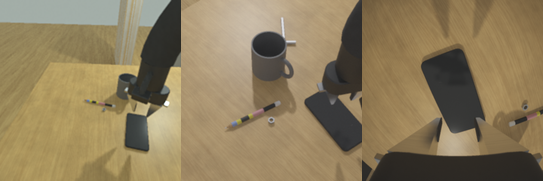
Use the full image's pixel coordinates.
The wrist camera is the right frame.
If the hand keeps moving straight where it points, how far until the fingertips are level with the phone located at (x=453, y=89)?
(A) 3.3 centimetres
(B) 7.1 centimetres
(B)
